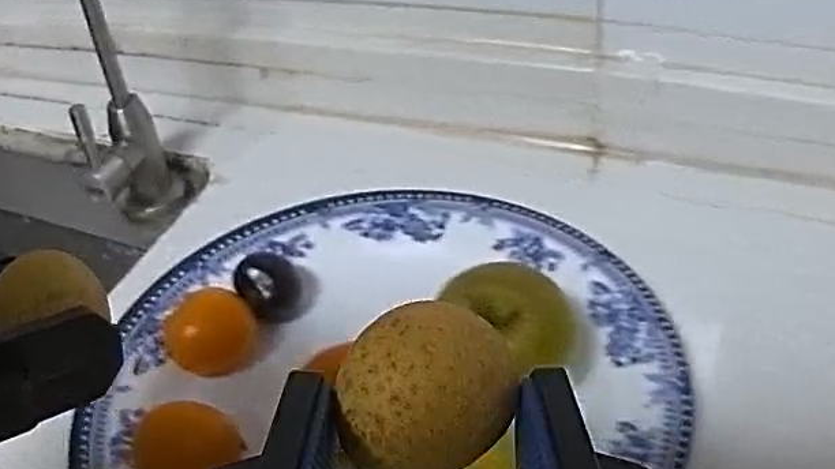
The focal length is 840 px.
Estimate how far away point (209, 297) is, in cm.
31.2
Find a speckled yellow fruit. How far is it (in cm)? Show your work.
Pixel: (430, 376)
Edges: (351, 453), (494, 331)
Size in pixels = √((494 - 351)² + (453 - 331)²) = 188 px
True size ≈ 2.7 cm
Depth = focal length × true size / size in pixels = 840 × 2.7 / 188 = 12.1 cm
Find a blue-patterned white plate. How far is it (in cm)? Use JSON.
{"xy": [370, 254], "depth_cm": 35.6}
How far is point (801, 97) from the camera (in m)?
0.357
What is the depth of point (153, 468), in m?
0.258
